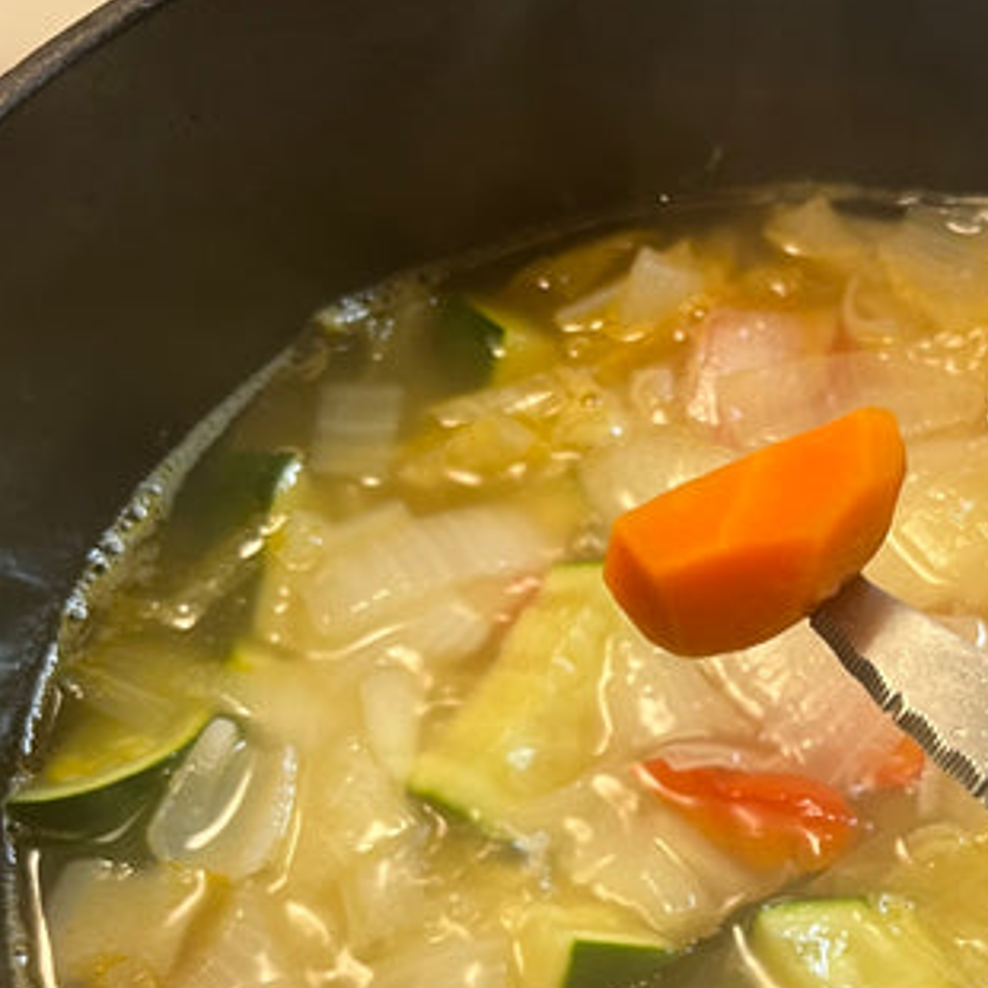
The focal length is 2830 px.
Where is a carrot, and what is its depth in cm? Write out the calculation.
Pixel: (756, 537)
Endpoints: (626, 613), (903, 450)
Size in the image = sqrt((903 - 626)^2 + (613 - 450)^2) = 321 px
Real size ≈ 4.0 cm
Distance from the camera = focal length * real size / size in the image = 2830 * 4.0 / 321 = 35.3 cm
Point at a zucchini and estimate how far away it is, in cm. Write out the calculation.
Pixel: (527, 709)
Endpoints: (466, 817), (600, 575)
Size in the image = sqrt((600 - 466)^2 + (817 - 575)^2) = 277 px
Real size ≈ 4.1 cm
Distance from the camera = focal length * real size / size in the image = 2830 * 4.1 / 277 = 41.9 cm
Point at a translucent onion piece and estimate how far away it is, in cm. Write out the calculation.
Pixel: (419, 565)
Endpoints: (301, 600), (546, 530)
Size in the image = sqrt((546 - 301)^2 + (600 - 530)^2) = 255 px
Real size ≈ 4.0 cm
Distance from the camera = focal length * real size / size in the image = 2830 * 4.0 / 255 = 44.4 cm
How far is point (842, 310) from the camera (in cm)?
47.2
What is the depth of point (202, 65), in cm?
41.9
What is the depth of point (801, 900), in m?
0.402
